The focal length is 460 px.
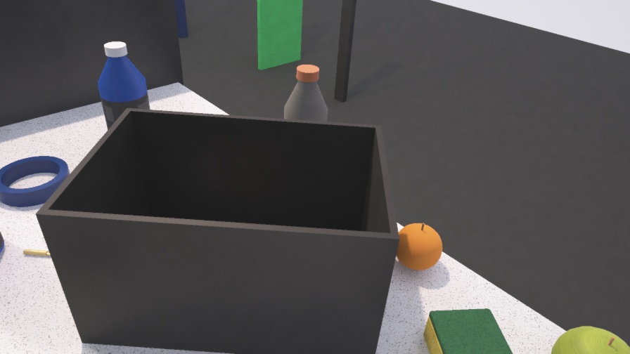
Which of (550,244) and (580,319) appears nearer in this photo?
(580,319)

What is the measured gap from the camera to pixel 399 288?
0.56 meters

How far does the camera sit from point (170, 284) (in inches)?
16.63

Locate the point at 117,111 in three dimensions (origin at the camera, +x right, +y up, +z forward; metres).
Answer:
(-0.297, 0.099, 0.698)

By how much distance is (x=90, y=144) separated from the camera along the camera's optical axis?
0.80 meters

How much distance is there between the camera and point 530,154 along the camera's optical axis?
2505 mm

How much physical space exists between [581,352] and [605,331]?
38 millimetres

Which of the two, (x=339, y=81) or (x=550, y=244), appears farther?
(x=339, y=81)

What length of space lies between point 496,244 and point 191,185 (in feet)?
5.20

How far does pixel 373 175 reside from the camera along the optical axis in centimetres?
53.3

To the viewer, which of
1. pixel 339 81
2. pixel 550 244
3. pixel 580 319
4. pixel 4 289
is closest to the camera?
pixel 4 289

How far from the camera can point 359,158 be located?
0.56 meters

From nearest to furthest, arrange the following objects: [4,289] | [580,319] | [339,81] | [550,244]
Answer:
[4,289], [580,319], [550,244], [339,81]

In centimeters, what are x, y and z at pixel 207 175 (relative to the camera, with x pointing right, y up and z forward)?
(-13.7, 0.2, 58.8)

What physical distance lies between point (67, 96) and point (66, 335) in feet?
1.81

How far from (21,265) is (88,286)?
7.76 inches

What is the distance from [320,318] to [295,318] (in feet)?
0.08

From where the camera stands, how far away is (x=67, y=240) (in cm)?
39.7

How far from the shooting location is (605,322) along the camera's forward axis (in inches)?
62.05

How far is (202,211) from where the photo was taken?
62.2 centimetres

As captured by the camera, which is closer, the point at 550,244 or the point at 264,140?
the point at 264,140

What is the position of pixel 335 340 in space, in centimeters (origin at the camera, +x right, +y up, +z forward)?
(2.0, -16.1, 45.8)

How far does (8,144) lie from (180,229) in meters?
0.58
